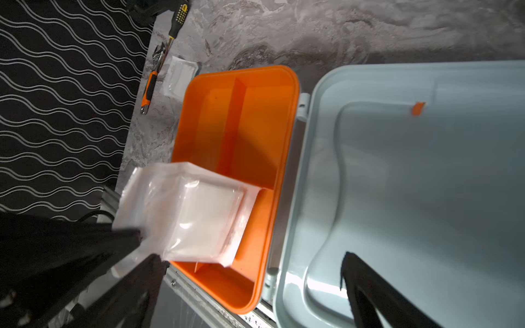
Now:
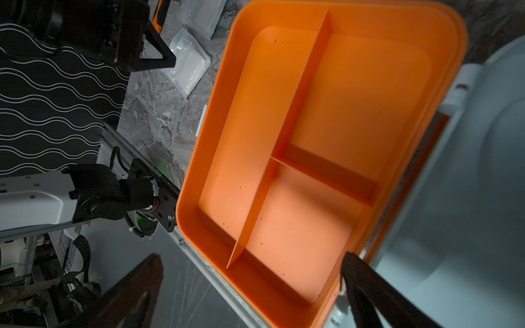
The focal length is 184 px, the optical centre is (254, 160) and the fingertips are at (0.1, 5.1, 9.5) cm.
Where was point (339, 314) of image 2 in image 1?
[269, 277]
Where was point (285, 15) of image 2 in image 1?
[217, 82]
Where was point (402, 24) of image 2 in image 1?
[273, 77]
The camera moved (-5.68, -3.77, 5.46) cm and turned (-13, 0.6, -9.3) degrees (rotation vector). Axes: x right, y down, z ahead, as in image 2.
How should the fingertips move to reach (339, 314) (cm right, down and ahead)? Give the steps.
Match in image 1: (269, 277)
Lens distortion: small
Corrected for the turn = (269, 277) rotated by (13, -0.6, 9.3) degrees = (252, 226)
Disparity in y = 226 - 314 = -88 px
Pixels from centre = 226 - 160 = 66 px
Depth = (focal length * move down - pixels from centre * move ahead) / disparity = (184 * (-3.77) - 66 * 5.46) / (-88) = (-693.68 - 360.36) / (-88) = -1054.04 / (-88) = 12.0 cm
Right of the camera ≈ 5.6 cm
Down from the camera ≈ 9.4 cm
Offset = (right, down, depth) - fingertips = (5.6, 9.4, 12.0) - (0.1, 5.1, 9.5) = (5.5, 4.3, 2.5) cm
Between the fingers? no
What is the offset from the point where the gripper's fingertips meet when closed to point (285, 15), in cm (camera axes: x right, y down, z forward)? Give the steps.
Match in image 1: (217, 82)
Lens distortion: small
Corrected for the turn = (217, 82) rotated by (13, -0.6, 9.3) degrees = (228, 20)
Disparity in x = 228 - 285 = -57 px
Pixels from centre = 228 - 254 = -26 px
Depth = (focal length * move right - pixels from centre * move ahead) / disparity = (184 * (-5.68) - (-26) * 5.46) / (-57) = (-1045.12 - (-141.96)) / (-57) = -903.16 / (-57) = 15.8 cm
Right of the camera ≈ 2.7 cm
Down from the camera ≈ -11.6 cm
Offset = (right, down, depth) - fingertips = (2.7, -11.6, 15.8) - (0.1, 5.1, 9.5) = (2.6, -16.7, 6.3) cm
Between the fingers? no
